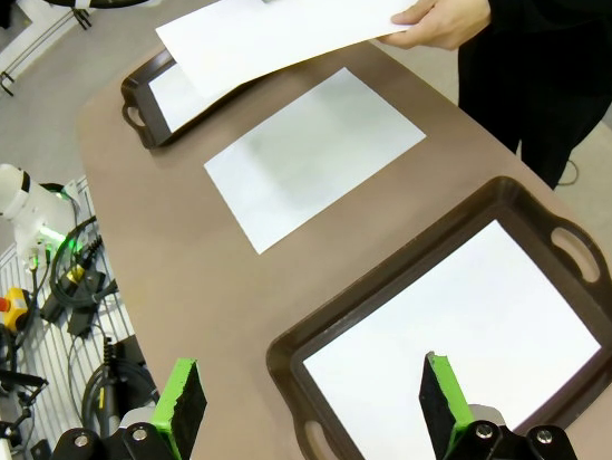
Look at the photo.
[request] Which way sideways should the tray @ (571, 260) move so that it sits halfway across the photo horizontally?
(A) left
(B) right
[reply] A
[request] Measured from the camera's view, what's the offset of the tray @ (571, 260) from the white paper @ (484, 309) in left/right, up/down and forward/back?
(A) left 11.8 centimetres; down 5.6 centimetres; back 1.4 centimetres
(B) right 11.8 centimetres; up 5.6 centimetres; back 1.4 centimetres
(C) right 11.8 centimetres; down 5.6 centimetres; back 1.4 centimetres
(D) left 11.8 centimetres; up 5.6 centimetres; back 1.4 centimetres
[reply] B
